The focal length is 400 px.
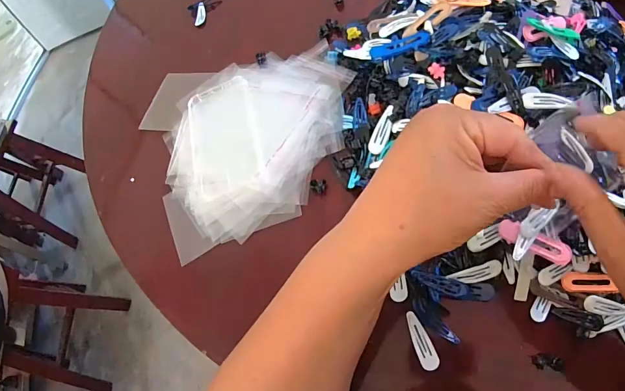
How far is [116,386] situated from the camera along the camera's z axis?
1187mm

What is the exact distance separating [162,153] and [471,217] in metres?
0.340

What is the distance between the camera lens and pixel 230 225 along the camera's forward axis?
1.164ft

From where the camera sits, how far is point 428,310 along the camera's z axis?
28.4 centimetres

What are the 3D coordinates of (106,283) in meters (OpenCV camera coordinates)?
(-0.757, 0.264, 1.279)

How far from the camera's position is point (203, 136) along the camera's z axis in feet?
1.281

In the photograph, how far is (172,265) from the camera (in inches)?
14.39

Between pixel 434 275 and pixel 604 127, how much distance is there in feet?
0.564

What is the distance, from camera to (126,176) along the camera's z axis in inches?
16.75

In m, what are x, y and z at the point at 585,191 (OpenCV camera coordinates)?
(0.130, -0.007, 0.162)

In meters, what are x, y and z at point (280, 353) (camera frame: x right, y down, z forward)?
(-0.021, 0.088, 0.217)

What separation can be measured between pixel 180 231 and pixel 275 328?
0.184m

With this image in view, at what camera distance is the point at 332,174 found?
1.140 ft

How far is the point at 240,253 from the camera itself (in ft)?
1.137

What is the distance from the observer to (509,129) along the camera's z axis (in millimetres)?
192
